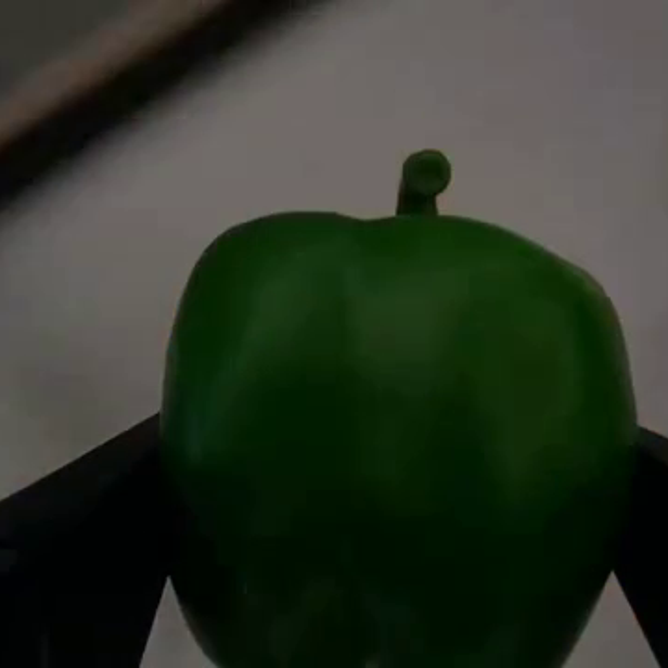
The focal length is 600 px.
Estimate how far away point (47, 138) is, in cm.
27.6
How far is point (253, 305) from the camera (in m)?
0.079
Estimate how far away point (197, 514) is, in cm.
8.1
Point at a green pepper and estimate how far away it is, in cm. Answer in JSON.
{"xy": [399, 418], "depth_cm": 7.4}
